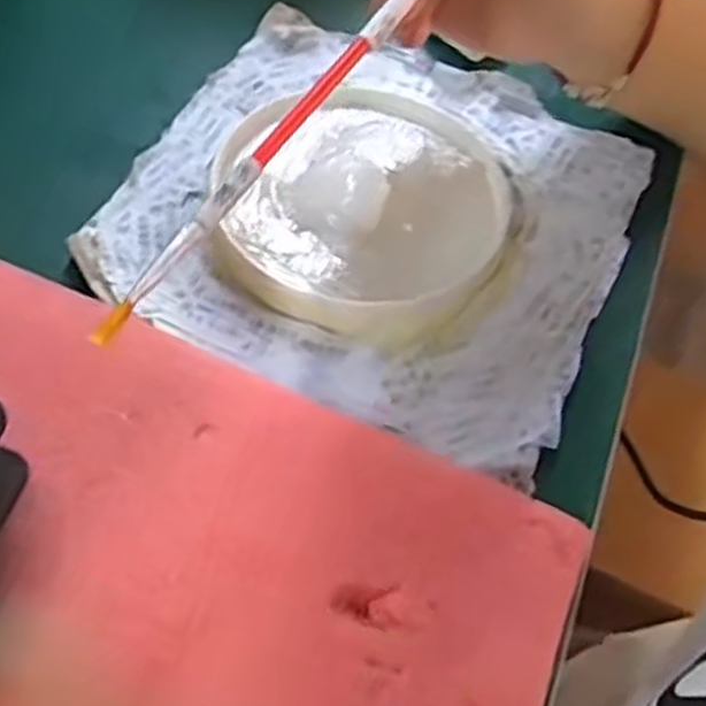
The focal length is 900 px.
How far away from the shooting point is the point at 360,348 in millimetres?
339

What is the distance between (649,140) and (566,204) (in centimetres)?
6.0

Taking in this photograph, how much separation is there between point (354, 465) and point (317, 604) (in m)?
0.047

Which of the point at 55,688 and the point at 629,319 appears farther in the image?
the point at 629,319

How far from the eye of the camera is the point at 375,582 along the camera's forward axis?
0.281 m

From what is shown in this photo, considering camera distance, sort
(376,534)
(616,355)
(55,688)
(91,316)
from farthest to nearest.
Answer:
(616,355) > (91,316) > (376,534) > (55,688)

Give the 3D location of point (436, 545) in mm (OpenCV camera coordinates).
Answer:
(27, 61, 290)

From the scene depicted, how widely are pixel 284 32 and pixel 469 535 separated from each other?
26.1cm

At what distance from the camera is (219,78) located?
0.412 m

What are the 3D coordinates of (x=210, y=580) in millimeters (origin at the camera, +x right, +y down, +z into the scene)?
(-43, 69, 273)

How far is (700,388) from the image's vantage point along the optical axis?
830 millimetres

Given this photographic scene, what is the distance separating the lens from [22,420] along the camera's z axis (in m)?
0.298

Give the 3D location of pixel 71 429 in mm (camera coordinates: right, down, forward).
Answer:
(-94, 26, 300)

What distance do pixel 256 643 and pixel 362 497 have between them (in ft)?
0.189

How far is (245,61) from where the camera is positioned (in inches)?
16.63

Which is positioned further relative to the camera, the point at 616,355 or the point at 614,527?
the point at 614,527

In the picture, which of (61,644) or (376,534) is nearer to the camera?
(61,644)

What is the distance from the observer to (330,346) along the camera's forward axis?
1.109ft

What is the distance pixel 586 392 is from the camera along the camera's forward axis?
1.132 feet

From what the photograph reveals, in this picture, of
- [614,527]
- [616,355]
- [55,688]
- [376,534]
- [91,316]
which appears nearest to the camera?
[55,688]

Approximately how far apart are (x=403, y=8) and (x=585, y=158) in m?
0.165

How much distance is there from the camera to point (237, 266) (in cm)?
33.8

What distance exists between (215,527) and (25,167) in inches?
8.55
